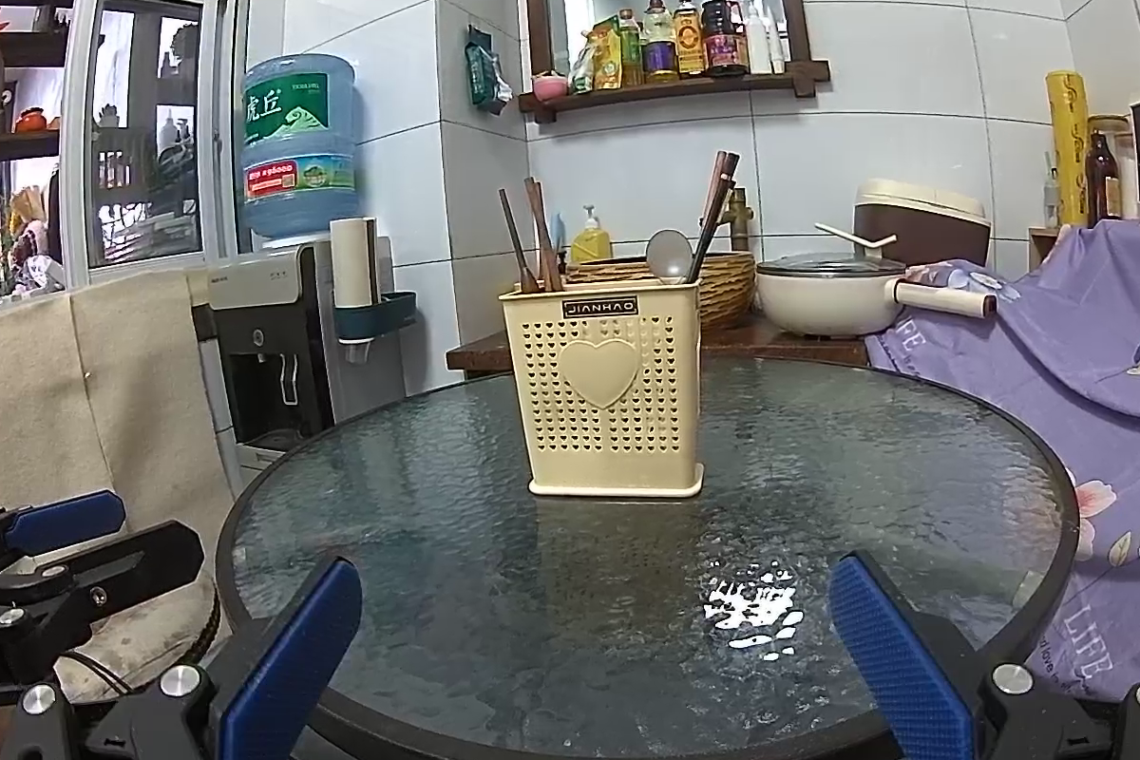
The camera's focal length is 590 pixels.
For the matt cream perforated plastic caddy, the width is 5.2 inches.
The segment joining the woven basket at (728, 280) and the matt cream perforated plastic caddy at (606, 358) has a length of 27.8 inches.
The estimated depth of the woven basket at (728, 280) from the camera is 41.4 inches.
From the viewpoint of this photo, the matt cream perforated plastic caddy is 16.1 inches away.
